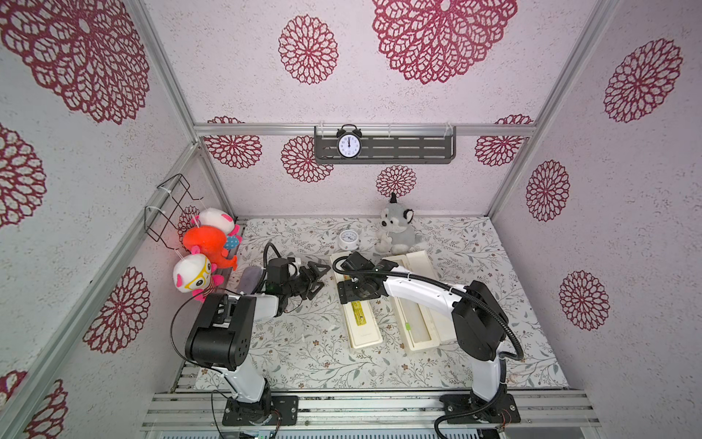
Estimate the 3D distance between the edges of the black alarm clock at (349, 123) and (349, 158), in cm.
12.3
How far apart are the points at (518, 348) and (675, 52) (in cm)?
71.2
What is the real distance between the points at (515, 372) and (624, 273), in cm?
39.3
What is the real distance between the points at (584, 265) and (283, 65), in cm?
106.0
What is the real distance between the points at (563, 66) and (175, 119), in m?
1.216
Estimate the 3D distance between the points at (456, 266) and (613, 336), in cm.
47.8
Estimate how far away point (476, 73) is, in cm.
83.4
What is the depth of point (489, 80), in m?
0.846
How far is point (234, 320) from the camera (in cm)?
49.9
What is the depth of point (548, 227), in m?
0.934
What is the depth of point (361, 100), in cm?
88.9
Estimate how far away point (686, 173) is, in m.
0.551
